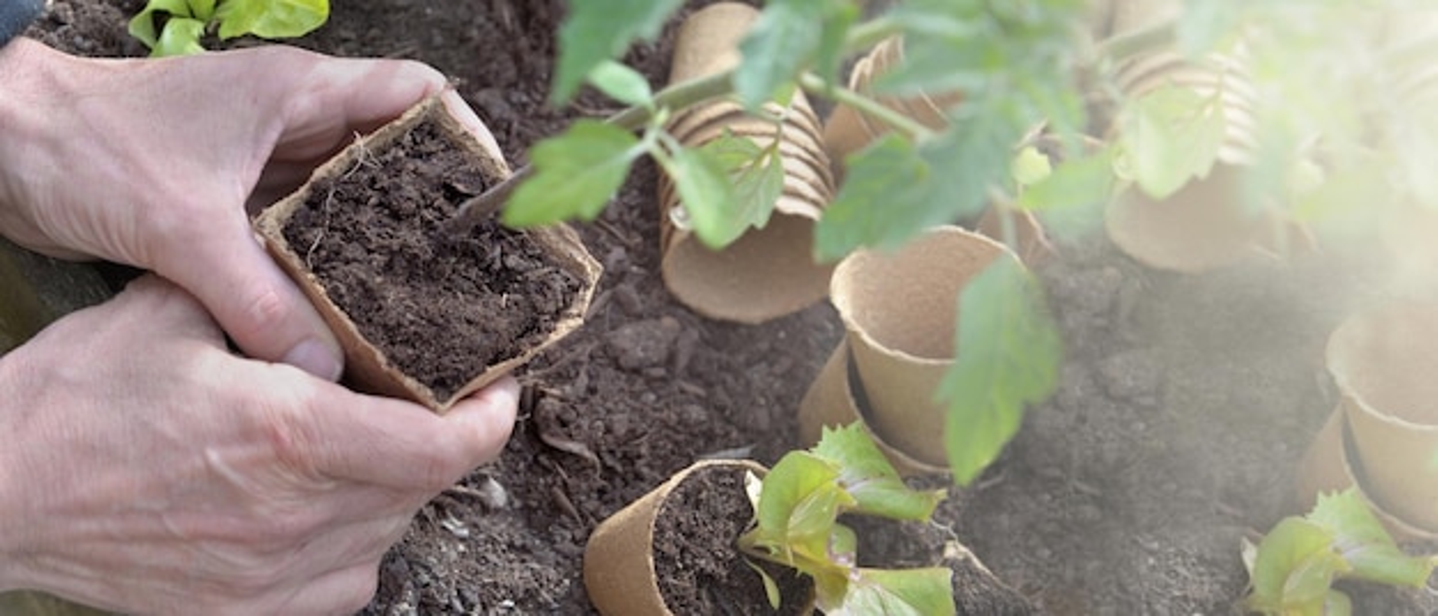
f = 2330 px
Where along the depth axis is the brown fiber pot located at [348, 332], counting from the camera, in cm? Roughly 63.6 cm
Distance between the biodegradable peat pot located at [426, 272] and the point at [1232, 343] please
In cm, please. Roughly 34.2 cm
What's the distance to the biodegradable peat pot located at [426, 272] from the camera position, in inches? Roughly 25.7 in
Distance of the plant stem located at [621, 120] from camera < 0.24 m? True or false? False
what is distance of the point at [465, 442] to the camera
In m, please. Roughly 0.644 m
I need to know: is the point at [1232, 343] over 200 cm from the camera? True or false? False
